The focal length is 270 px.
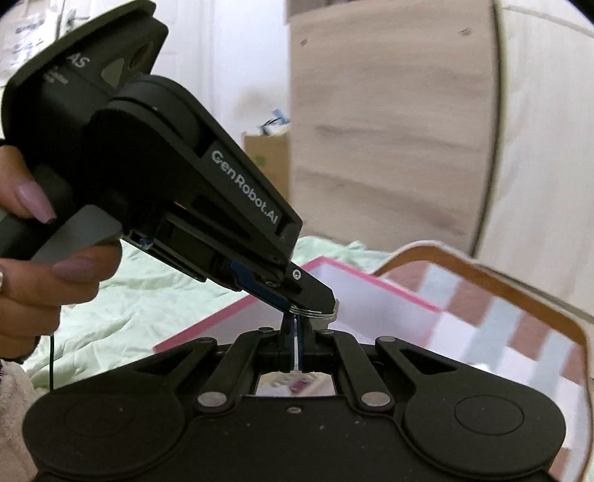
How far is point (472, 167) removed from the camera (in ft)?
1.189

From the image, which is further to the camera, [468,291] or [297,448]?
[468,291]

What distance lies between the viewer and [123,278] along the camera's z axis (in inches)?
21.21

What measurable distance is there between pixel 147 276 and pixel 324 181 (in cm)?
44.7

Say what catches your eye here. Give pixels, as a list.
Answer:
- key ring (316, 313)

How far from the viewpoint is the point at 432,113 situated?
0.372 m

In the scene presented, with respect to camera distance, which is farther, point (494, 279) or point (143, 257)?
point (143, 257)

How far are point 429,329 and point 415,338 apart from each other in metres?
0.033

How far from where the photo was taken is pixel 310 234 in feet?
2.290

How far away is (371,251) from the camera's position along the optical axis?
0.542m

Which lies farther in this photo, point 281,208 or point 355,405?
point 281,208

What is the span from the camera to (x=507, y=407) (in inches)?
1.72

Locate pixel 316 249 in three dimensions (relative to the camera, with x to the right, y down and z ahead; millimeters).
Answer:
(53, -21, 642)

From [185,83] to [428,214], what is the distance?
1.332m

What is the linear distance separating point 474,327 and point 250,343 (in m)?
0.453

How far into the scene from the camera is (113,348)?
0.368 m

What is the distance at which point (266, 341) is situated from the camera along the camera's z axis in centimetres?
9.8

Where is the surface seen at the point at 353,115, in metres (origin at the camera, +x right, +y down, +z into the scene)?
(0.118, -0.279, 0.483)
